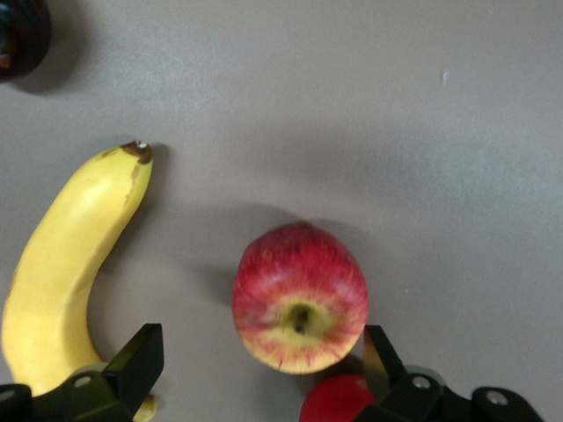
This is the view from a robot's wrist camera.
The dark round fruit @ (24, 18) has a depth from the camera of 14.8 centimetres.
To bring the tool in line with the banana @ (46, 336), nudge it left.
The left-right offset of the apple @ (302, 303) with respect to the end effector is 1.9 centimetres right.
